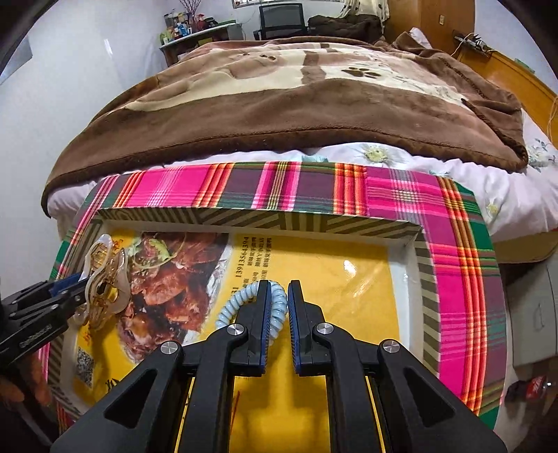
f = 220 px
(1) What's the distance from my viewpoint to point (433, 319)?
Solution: 100 mm
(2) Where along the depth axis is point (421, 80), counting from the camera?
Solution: 555 mm
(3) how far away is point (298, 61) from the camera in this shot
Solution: 595 mm
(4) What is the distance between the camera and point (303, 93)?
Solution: 415 mm
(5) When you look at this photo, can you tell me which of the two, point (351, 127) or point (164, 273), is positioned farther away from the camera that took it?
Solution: Point (351, 127)
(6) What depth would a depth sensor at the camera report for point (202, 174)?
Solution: 236 mm
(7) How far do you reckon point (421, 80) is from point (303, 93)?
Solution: 625 mm
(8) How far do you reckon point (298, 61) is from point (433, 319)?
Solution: 842 mm
